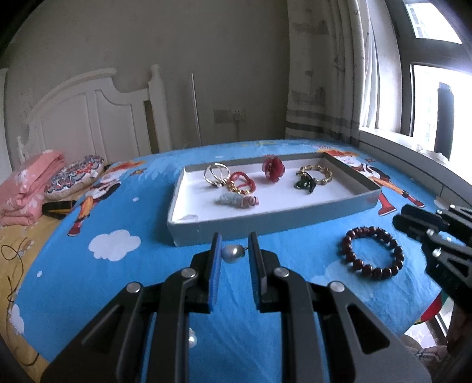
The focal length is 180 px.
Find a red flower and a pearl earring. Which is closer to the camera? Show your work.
Red flower: at (273, 168), depth ~ 29.9 cm
Pearl earring: at (232, 253), depth ~ 11.9 cm
Comparison: 11.9 < 29.9
Closer: pearl earring
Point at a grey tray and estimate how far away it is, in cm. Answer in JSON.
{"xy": [274, 218], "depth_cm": 19.0}
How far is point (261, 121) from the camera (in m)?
0.991
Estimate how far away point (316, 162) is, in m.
0.354
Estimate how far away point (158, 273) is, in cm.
16.0
